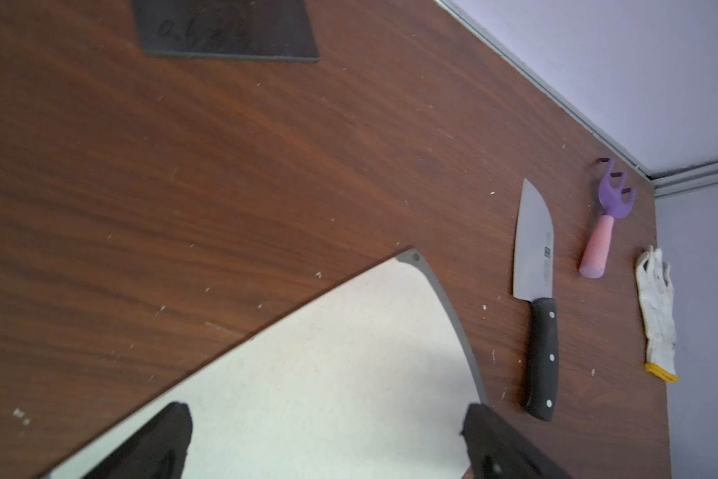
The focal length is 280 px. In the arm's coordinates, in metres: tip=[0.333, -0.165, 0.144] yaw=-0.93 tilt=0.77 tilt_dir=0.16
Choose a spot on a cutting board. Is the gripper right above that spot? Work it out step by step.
Cutting board: at (344, 395)
Where the gripper would land: (257, 352)
Gap right in the picture ≈ 0.071 m
Gap up in the picture ≈ -0.035 m
Picture right, in the arm's axes = (cos(yaw), sin(yaw)) = (cos(-0.93), sin(-0.93)) = (0.598, -0.802)
Picture up, in the arm's axes = (-sin(yaw), cos(yaw)) = (0.802, 0.598)
Move = gap right · picture right + gap up · picture up = 0.071 · (0.598, -0.802) + (-0.035) · (0.802, 0.598) = (0.014, -0.078) m
New position = tip + move = (0.333, -0.165) + (0.014, -0.078) = (0.347, -0.243) m
Length of the move = √(0.014² + (-0.078)²) = 0.079 m
Lined up (within 0.02 m)? 0.079 ≥ 0.02, so no
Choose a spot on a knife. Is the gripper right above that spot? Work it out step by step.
Knife: at (532, 288)
Where the gripper would land: (257, 352)
Gap right in the picture ≈ 0.323 m
Gap up in the picture ≈ 0.051 m
Picture right, in the arm's axes = (cos(yaw), sin(yaw)) = (cos(-0.93), sin(-0.93)) = (0.598, -0.802)
Picture up, in the arm's axes = (-sin(yaw), cos(yaw)) = (0.802, 0.598)
Move = gap right · picture right + gap up · picture up = 0.323 · (0.598, -0.802) + 0.051 · (0.802, 0.598) = (0.234, -0.229) m
New position = tip + move = (0.333, -0.165) + (0.234, -0.229) = (0.567, -0.394) m
Length of the move = √(0.234² + (-0.229)²) = 0.327 m
Lined up (within 0.02 m)? 0.327 ≥ 0.02, so no
